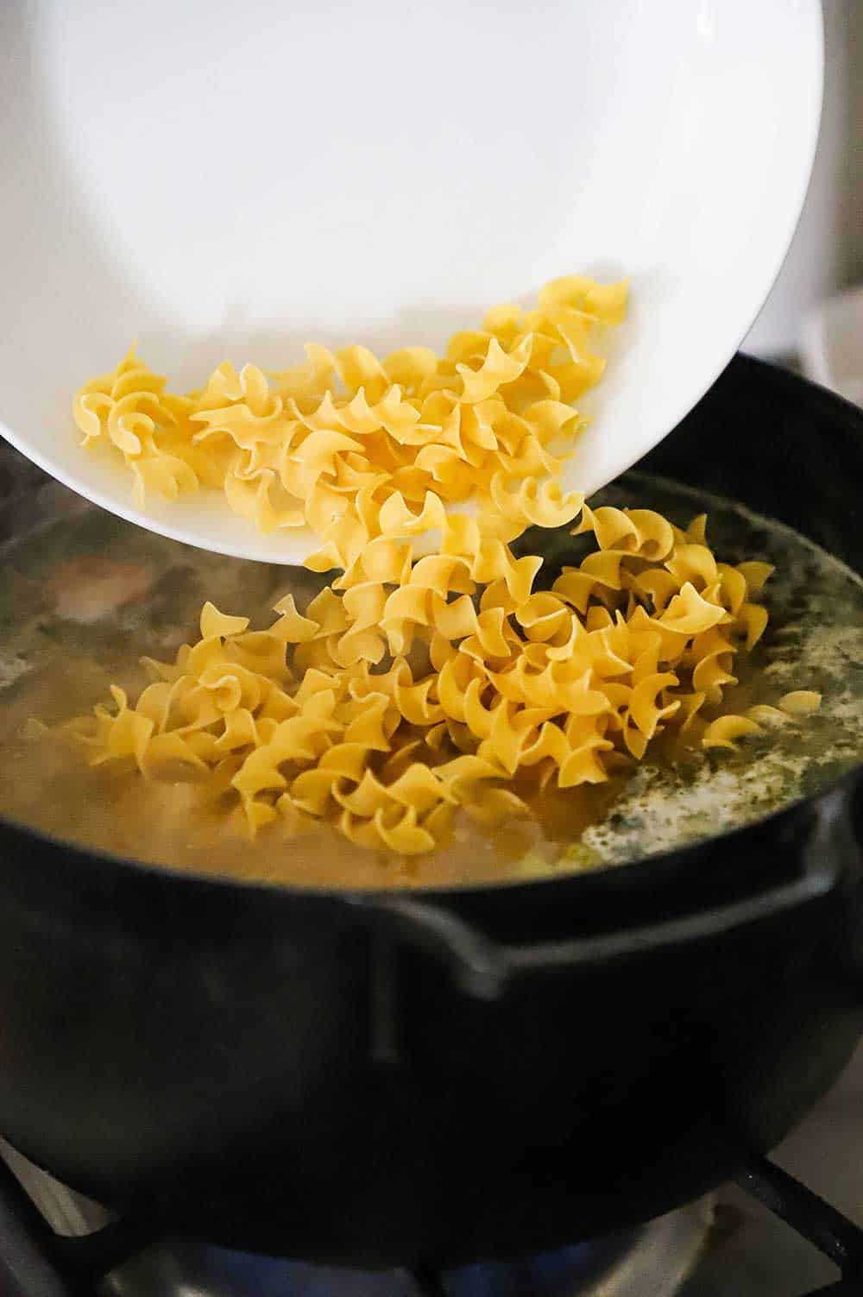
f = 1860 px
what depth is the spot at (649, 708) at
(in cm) Approximately 64 centimeters.
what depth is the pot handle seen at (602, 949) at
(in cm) Approximately 47 centimeters.
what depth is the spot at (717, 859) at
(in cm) Approximately 47 centimeters.
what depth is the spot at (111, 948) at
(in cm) Approximately 49 centimeters.
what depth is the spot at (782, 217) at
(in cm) Approximately 69 centimeters.
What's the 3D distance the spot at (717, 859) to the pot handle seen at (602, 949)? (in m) I get 0.04 meters.
